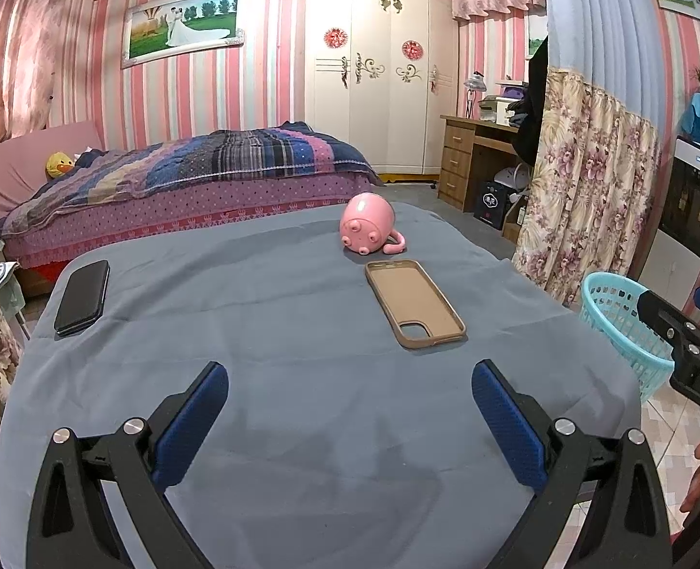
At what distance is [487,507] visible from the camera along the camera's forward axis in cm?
14.4

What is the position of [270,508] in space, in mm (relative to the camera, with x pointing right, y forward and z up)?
(-50, 147, -143)

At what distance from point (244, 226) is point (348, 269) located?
22.2 centimetres

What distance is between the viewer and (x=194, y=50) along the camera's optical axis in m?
1.979

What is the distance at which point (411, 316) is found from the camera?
0.315m

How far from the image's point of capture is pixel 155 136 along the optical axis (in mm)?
2329

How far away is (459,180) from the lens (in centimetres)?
216.9

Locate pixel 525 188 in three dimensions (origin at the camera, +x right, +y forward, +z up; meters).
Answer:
(1.200, 1.715, 0.648)

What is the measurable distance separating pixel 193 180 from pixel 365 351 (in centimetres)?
113.9

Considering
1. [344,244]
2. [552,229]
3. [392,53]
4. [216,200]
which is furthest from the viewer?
[392,53]

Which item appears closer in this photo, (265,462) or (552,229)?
(265,462)

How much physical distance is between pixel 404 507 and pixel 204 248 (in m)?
0.402

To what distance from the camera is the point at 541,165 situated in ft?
2.606

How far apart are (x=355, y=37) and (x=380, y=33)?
0.250 m

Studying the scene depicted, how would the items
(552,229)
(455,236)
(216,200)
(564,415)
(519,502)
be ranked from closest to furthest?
(519,502) < (564,415) < (455,236) < (552,229) < (216,200)

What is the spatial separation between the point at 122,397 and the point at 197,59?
3.272m

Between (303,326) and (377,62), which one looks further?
(377,62)

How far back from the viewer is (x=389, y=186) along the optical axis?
2.713m

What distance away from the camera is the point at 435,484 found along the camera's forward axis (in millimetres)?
165

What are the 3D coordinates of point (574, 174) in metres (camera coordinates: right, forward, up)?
(0.760, 0.746, 0.366)

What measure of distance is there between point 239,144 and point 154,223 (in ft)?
1.812

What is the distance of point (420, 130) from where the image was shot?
8.625 ft

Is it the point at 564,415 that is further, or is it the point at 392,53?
the point at 392,53
